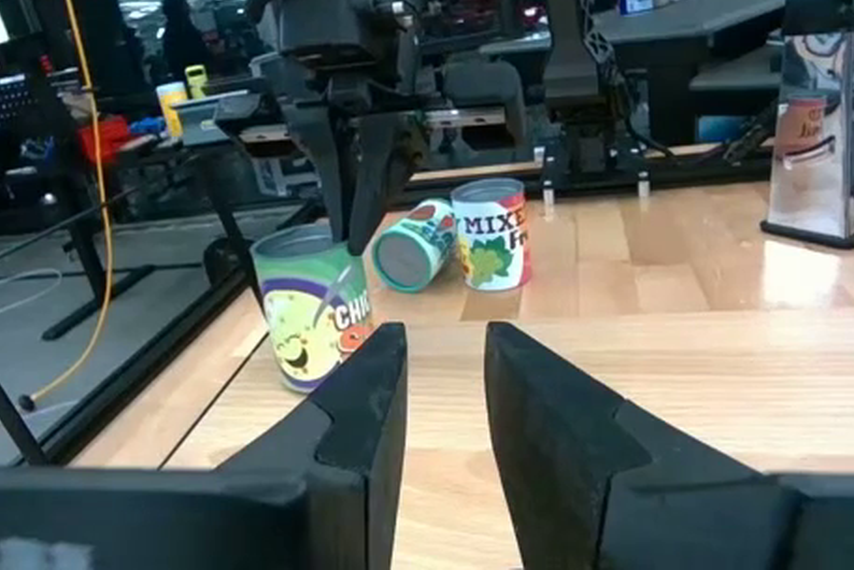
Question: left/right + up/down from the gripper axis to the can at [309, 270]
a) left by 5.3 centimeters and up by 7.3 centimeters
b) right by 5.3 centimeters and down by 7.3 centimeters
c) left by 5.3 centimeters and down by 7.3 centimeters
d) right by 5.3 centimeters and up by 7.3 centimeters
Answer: c)

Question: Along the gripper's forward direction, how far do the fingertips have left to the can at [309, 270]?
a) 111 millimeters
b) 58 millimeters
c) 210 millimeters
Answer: c)

